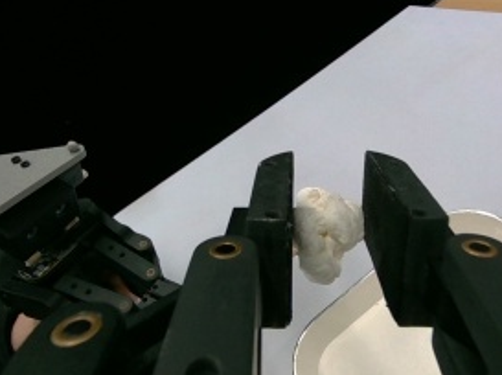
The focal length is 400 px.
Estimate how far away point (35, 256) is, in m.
0.202
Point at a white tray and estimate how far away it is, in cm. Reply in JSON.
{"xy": [353, 346], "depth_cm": 23.2}
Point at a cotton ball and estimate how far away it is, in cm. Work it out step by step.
Location: (326, 215)
Opposite edges: (329, 193), (329, 282)
Size in pixels = 282 - 193 = 89 px
Real size ≈ 2.1 cm
Distance from the camera = focal length * real size / size in pixels = 400 * 2.1 / 89 = 9.4 cm
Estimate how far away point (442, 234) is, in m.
0.073
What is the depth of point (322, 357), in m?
0.236
